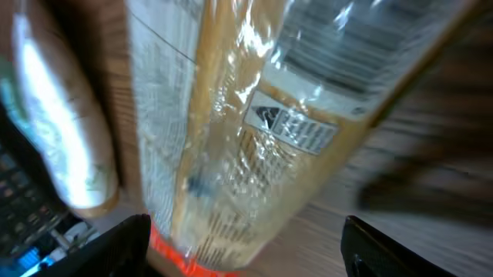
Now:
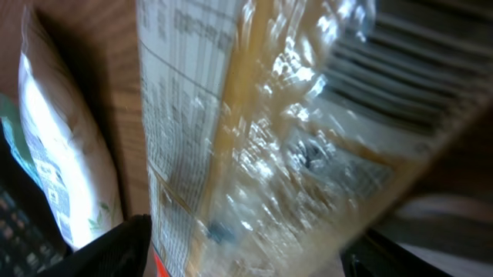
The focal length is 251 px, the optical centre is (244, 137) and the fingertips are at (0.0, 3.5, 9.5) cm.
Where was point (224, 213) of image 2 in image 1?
[201, 169]
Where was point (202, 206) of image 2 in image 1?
[184, 163]
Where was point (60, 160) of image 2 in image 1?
[58, 122]
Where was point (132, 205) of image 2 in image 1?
[127, 171]
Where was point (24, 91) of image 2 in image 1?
[21, 52]
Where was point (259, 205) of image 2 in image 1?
[231, 162]
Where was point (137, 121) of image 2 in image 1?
[128, 87]
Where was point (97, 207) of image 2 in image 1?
[93, 169]
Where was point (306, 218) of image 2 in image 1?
[270, 174]
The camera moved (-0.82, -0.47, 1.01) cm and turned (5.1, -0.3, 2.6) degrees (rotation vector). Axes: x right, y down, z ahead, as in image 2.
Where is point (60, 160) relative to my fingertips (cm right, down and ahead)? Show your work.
In image 1: (58, 122)
Lens distortion: small
Without the rotation = (58, 122) rotated by (-5.1, 0.3, -2.6) degrees = (60, 153)
Disparity in y = 153 - 160 = -7 px, too small to triangulate
Depth ≈ 15.5 cm
Right of the camera = (x - centre x) × depth / focal length = (60 - 244) × 15.5 / 251 = -11.4 cm
Down from the camera = (y - centre y) × depth / focal length = (160 - 137) × 15.5 / 251 = 1.4 cm
From the fingertips = (right, down, depth) - fingertips = (-11.4, 1.4, 15.5) - (0.0, 3.5, 9.5) = (-11.4, -2.1, 6.0) cm
Between the fingers? no
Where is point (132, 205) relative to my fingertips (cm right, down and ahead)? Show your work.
In image 1: (127, 171)
Lens distortion: small
Without the rotation = (127, 171) rotated by (-5.1, 0.3, -2.6) degrees = (129, 199)
Disparity in y = 199 - 205 = -6 px, too small to triangulate
Depth ≈ 21.3 cm
Right of the camera = (x - centre x) × depth / focal length = (132 - 244) × 21.3 / 251 = -9.5 cm
Down from the camera = (y - centre y) × depth / focal length = (205 - 137) × 21.3 / 251 = 5.8 cm
From the fingertips = (right, down, depth) - fingertips = (-9.5, 5.8, 21.3) - (0.0, 3.5, 9.5) = (-9.5, 2.3, 11.8) cm
Between the fingers? no
